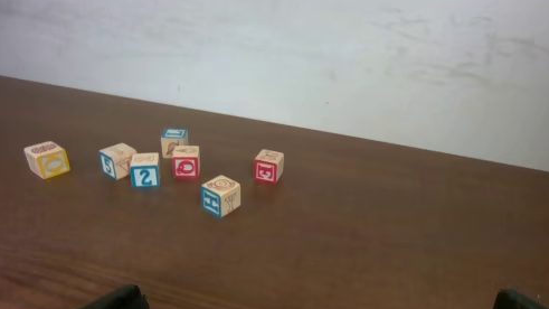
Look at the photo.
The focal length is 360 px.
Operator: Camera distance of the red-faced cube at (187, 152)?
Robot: I'd say 44.9cm.
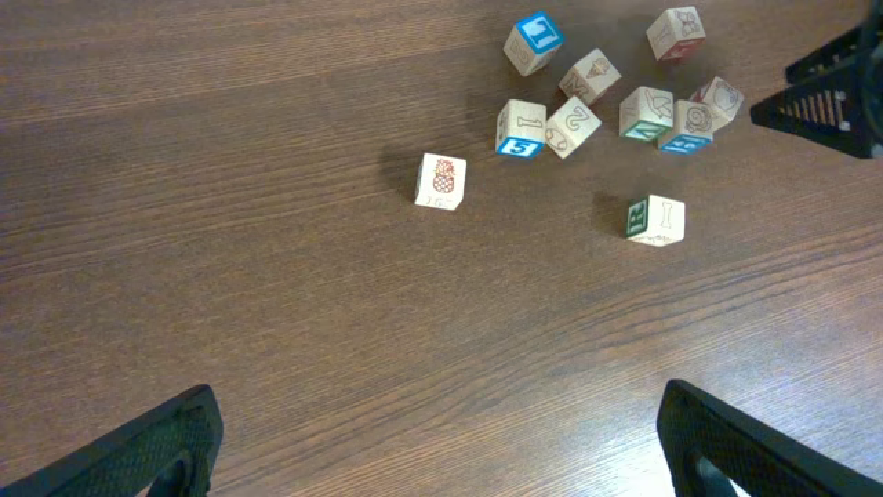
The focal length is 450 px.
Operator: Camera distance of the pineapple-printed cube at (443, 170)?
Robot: I'd say 31.2cm.
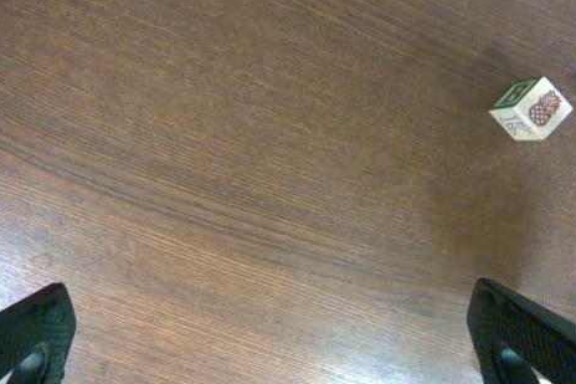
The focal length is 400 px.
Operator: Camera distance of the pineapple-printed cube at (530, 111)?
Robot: I'd say 26.3cm.
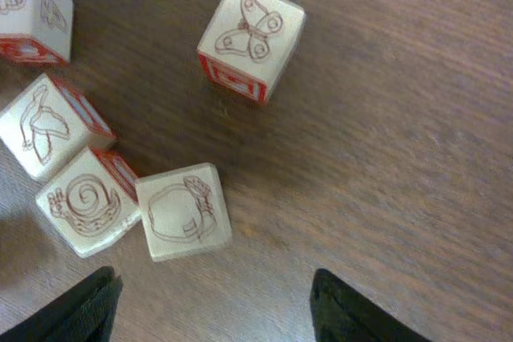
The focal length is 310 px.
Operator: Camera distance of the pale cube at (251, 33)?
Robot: I'd say 11.8cm.
